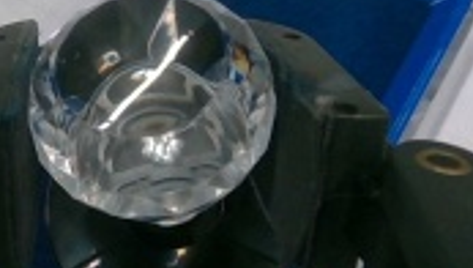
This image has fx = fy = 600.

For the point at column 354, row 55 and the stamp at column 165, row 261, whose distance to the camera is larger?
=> point at column 354, row 55
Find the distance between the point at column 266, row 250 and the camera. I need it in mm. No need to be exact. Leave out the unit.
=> 109
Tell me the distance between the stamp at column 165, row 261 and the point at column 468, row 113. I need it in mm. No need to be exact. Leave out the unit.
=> 101
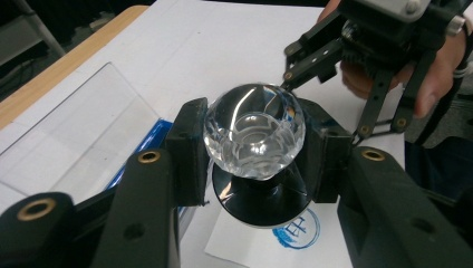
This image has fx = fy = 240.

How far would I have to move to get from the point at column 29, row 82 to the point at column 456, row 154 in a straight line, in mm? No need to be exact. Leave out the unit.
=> 658
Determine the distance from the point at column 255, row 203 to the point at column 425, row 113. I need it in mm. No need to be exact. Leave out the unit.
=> 139
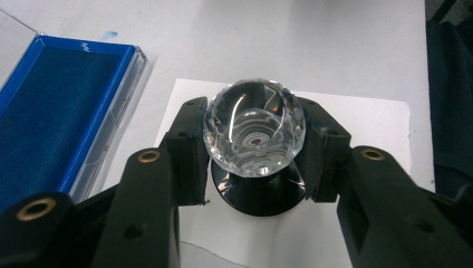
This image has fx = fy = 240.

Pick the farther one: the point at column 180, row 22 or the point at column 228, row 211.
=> point at column 180, row 22
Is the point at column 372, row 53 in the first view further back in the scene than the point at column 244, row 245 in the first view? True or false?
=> true
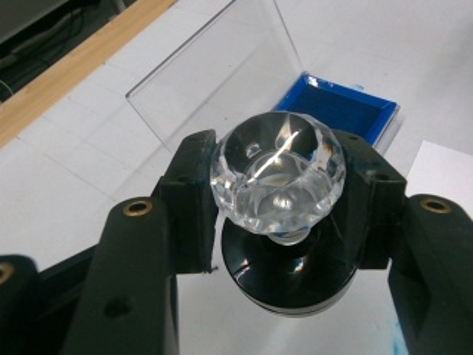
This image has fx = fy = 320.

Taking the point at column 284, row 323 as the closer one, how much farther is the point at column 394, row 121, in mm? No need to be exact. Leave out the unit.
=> 63
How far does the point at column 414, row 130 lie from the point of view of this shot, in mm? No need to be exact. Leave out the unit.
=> 243
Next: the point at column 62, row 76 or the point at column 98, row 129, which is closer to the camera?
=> point at column 98, row 129
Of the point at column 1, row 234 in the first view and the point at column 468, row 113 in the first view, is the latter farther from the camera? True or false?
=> true
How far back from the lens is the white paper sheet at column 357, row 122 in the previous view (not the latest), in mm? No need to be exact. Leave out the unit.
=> 139
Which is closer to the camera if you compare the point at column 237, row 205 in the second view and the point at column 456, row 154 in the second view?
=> point at column 237, row 205 in the second view
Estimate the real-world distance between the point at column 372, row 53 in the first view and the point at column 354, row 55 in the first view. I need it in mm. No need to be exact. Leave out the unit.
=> 5
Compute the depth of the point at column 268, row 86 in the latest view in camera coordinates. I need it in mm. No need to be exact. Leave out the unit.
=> 282
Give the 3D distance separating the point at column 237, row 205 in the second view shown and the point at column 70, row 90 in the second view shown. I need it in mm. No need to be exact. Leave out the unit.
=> 388
